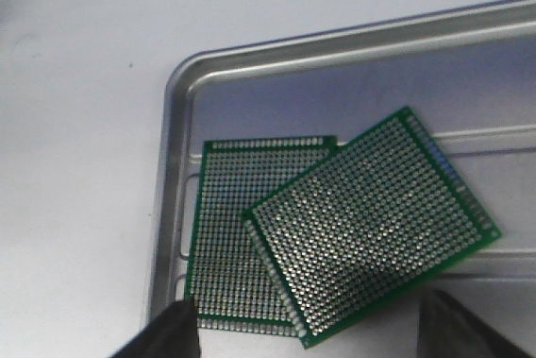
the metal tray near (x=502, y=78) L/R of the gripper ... right
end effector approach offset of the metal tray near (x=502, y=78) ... 0.086 meters
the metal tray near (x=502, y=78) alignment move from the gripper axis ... right 0.074 meters, then up 0.052 meters
